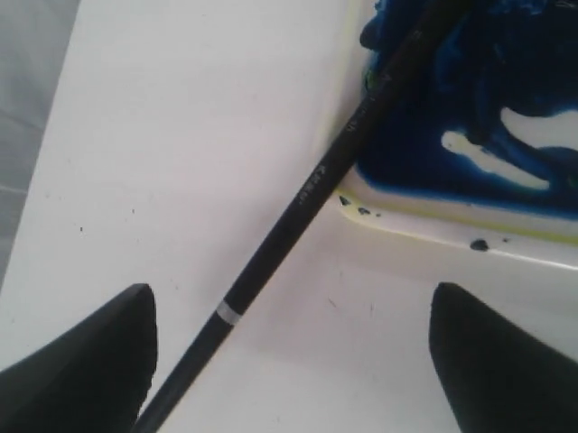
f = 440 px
<question>Test item: indicate whether the black brush handle is located left or right of the gripper.
(1) left (2) right</question>
<answer>(2)</answer>
<question>Along the direction of approach, how far does the black brush handle lie ahead of the tips?
(1) 5 centimeters (2) 9 centimeters</question>
<answer>(2)</answer>
<question>I'd like to know the vertical offset, gripper frame, from my fingers' line to the black brush handle.
(1) down 8 centimeters (2) up 8 centimeters</question>
<answer>(2)</answer>
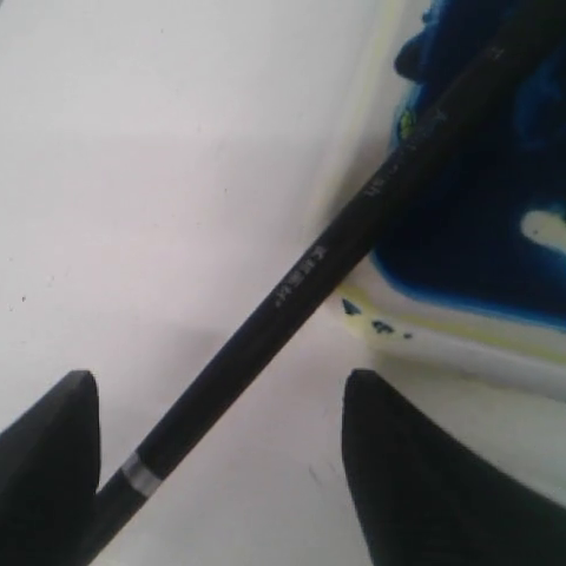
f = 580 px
<question>Test item: indicate whether the black brush handle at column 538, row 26 is located left or right of the gripper.
(1) right (2) left</question>
<answer>(1)</answer>
<question>Along the direction of approach, how far does the black brush handle lie ahead of the tips?
(1) 10 centimeters (2) 5 centimeters</question>
<answer>(2)</answer>
<question>I'd like to know the vertical offset, gripper frame, from my fingers' line to the black brush handle.
(1) up 7 centimeters (2) down 7 centimeters</question>
<answer>(1)</answer>
